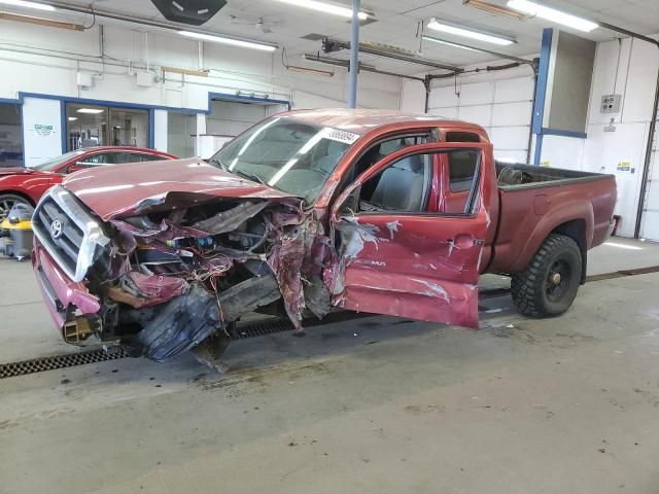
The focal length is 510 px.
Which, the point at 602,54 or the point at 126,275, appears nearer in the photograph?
the point at 126,275

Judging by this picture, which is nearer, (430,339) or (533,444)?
(533,444)

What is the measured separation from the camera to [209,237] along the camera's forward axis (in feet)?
10.2

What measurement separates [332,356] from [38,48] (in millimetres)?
11671

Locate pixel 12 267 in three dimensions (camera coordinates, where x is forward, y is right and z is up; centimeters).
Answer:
(625, -389, -25)

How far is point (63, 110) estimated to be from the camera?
480 inches

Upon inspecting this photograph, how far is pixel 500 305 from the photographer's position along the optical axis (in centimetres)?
564

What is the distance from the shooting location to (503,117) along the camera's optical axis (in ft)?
49.5

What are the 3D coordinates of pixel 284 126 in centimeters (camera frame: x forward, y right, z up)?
(441, -39, 105)

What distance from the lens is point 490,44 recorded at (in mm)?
13125

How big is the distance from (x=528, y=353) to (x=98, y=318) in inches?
130

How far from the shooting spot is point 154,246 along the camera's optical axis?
291cm

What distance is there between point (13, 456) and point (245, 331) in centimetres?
203

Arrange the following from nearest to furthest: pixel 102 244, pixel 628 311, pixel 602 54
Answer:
pixel 102 244 → pixel 628 311 → pixel 602 54

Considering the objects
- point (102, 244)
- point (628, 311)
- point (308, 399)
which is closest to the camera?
point (102, 244)

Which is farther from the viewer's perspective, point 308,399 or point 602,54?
point 602,54

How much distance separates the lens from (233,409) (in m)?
3.05

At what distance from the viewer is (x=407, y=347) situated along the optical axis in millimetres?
4250

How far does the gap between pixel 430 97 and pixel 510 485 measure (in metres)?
16.6

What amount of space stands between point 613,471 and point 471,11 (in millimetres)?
10007

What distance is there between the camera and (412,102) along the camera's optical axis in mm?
18359

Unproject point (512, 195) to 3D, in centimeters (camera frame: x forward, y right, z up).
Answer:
(447, 161, 46)

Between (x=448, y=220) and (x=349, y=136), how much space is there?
0.95m
